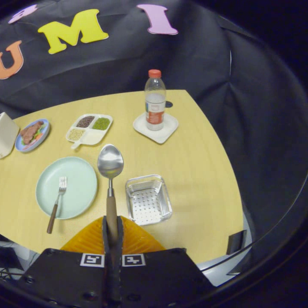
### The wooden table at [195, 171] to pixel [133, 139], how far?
Looks like 226 mm.

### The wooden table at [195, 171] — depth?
Maybe 377 mm.

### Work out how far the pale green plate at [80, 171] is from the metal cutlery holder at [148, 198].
Somewhere around 215 mm.

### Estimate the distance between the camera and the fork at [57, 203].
It's about 272 mm away.

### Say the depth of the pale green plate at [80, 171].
It's roughly 353 mm from the lens.

